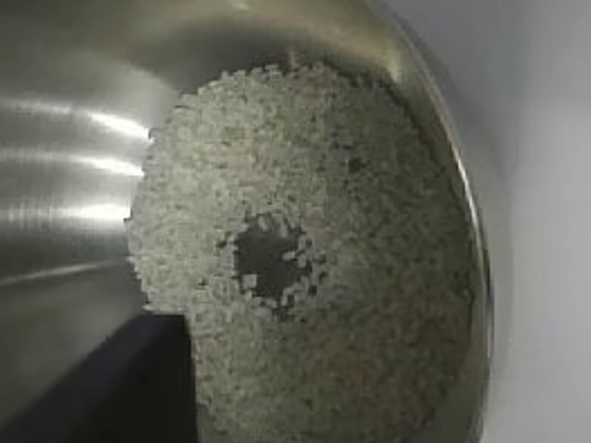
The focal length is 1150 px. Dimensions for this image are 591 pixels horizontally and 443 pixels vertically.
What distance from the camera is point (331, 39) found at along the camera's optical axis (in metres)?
0.36

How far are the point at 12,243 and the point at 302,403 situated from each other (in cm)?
10.2

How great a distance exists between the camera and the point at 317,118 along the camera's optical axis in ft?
1.22

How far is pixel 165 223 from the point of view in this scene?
39.3 centimetres

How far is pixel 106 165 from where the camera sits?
0.39 metres

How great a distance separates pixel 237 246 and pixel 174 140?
41mm

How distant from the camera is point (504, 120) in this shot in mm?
348

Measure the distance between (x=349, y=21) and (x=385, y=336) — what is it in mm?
98

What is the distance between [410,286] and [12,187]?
125 mm

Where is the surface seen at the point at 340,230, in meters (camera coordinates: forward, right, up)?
(0.370, 0.014, -0.003)

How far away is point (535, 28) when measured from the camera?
0.34 metres

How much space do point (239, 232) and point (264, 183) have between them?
18 mm

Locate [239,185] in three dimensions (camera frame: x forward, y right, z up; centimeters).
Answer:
(38.5, -1.8, 1.2)

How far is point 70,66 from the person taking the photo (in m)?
0.36

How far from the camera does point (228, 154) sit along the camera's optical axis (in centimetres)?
38.5

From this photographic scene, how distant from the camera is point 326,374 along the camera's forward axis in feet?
1.22

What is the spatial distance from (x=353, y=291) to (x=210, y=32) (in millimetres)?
95

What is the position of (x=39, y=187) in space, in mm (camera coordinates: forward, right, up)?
(375, -79, 11)
